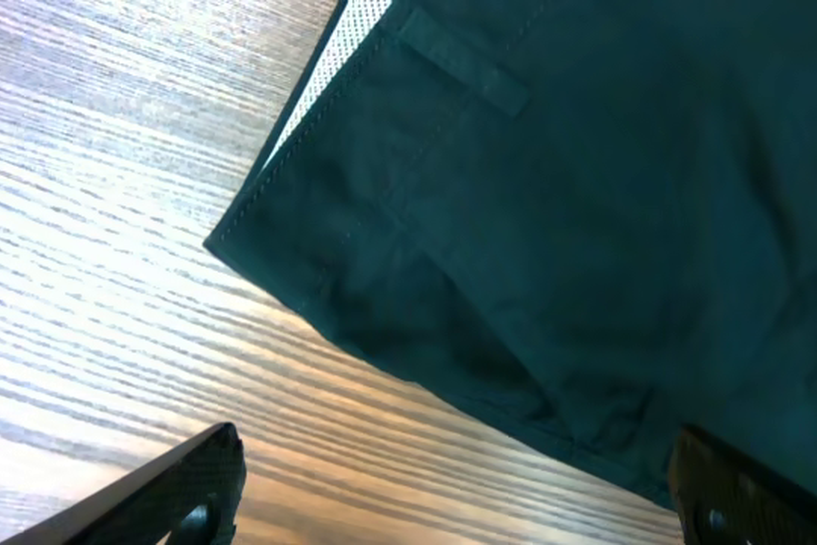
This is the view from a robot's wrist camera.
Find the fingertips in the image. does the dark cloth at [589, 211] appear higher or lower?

Higher.

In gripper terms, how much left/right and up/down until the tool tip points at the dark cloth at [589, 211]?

0.051 meters to the right, then 0.010 meters up.

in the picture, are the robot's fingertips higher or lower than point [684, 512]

Higher.

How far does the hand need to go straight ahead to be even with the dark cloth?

0.112 meters.

